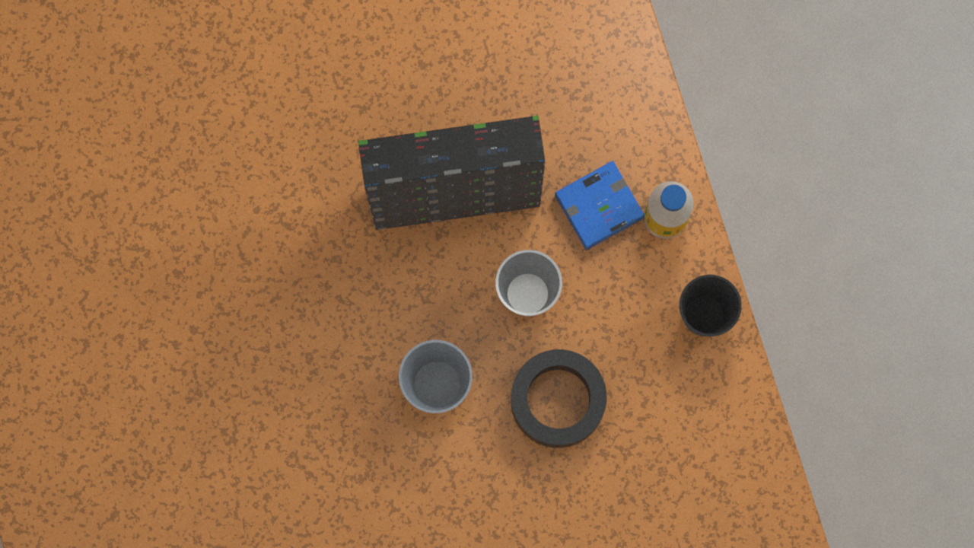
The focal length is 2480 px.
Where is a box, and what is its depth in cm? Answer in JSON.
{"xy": [453, 172], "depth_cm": 276.9}
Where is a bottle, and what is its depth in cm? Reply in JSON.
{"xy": [668, 209], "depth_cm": 292.4}
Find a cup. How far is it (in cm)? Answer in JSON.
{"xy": [529, 282], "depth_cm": 303.6}
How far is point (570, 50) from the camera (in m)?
3.085
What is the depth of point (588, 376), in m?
2.974
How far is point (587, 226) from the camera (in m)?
3.021
